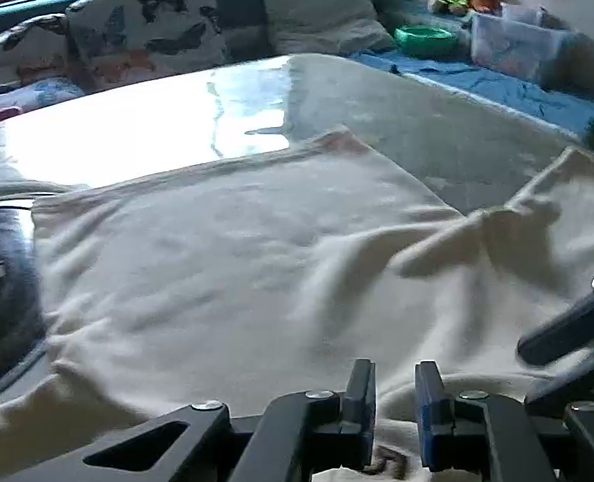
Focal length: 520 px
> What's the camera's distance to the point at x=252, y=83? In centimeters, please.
It's roughly 65.7 centimeters from the lens.
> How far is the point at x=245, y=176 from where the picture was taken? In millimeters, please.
About 412 millimeters from the camera.
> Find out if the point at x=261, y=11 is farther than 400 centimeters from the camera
No.
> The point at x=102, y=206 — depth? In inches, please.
Depth: 14.8 inches.
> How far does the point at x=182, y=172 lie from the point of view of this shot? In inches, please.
It's roughly 16.7 inches from the lens.
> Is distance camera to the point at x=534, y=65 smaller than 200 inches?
Yes.
